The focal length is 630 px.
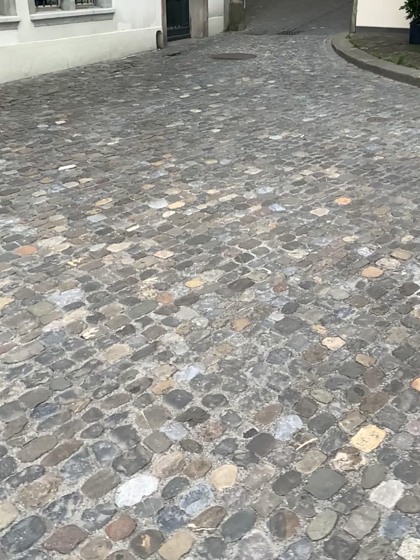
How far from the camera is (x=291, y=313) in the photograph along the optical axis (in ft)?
9.03

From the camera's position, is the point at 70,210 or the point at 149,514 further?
the point at 70,210

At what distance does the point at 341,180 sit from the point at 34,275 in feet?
7.21

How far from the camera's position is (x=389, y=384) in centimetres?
230

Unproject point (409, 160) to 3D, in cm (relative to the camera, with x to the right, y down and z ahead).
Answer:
(151, -90, 467)

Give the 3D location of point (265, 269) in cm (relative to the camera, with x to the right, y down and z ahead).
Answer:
(27, -5, 312)

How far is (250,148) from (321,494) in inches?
135

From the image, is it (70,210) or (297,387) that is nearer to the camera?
(297,387)

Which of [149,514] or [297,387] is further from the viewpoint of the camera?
[297,387]

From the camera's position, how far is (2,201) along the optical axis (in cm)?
404

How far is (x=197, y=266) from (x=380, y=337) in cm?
102

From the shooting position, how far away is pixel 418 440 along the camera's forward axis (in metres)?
2.04

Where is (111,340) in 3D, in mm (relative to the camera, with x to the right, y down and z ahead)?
(-403, 247, 2610)

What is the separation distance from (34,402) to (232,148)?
10.1 feet

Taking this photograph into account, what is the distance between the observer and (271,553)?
5.56 feet

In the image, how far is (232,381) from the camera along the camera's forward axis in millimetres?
2355

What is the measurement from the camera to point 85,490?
1906 mm

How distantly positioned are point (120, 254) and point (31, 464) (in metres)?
1.48

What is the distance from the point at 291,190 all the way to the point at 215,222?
73 cm

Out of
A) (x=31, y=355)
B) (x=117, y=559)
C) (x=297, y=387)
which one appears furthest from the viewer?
(x=31, y=355)

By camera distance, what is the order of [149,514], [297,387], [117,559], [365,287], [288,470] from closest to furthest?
[117,559] < [149,514] < [288,470] < [297,387] < [365,287]

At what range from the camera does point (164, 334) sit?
264 centimetres

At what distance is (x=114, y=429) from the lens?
2.14 m
